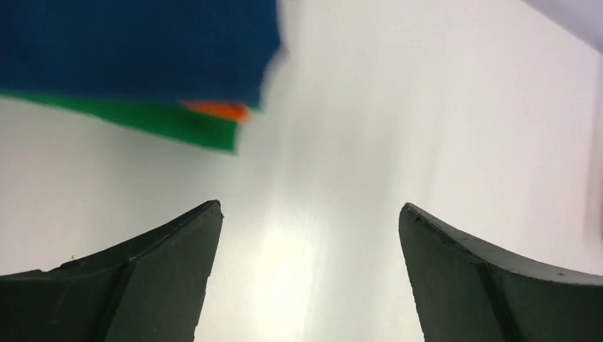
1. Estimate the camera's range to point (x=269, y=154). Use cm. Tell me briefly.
Close to 29.1 cm.
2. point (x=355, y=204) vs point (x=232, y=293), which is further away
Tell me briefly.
Farther: point (x=355, y=204)
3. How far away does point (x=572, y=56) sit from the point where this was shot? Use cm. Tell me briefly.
Roughly 47.7 cm.
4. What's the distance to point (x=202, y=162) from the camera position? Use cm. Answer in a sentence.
It's about 26.8 cm away.
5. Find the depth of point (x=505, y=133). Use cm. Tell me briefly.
Depth: 41.8 cm.
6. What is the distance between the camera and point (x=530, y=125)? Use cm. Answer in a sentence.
It's roughly 44.0 cm from the lens.
